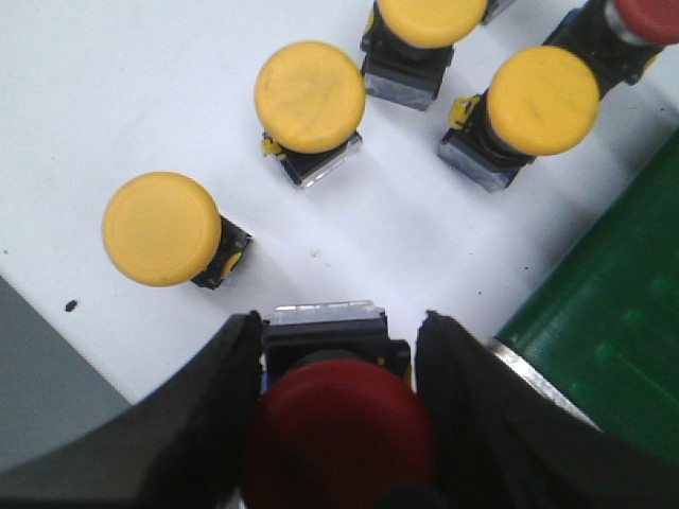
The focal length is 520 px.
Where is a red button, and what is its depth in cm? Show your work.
Location: (336, 436)
Edges: (250, 433), (430, 433)
Size in the image = 430 - 250 = 180 px
Real size ≈ 3.6 cm
Distance from the camera = focal length · real size / size in the image = 520 · 3.6 / 180 = 10.4 cm
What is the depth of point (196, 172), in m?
0.250
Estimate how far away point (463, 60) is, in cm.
25.8
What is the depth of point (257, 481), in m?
0.101
